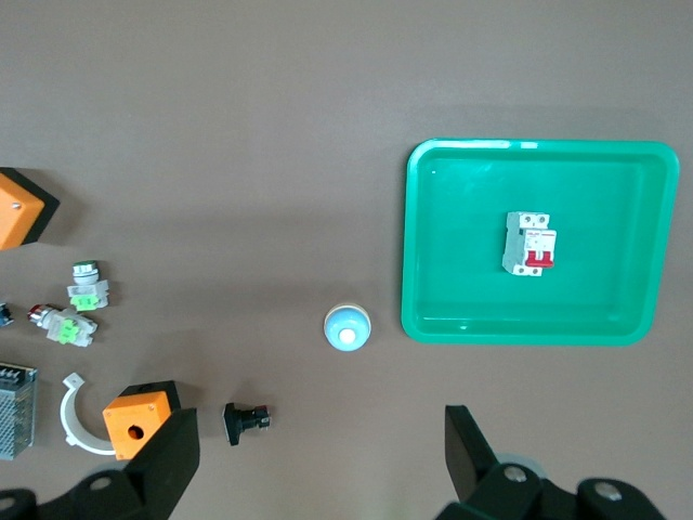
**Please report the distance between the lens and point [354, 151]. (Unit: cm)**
about 53.3 centimeters

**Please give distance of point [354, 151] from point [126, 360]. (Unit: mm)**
about 437 millimeters

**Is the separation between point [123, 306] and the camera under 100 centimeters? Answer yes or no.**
yes

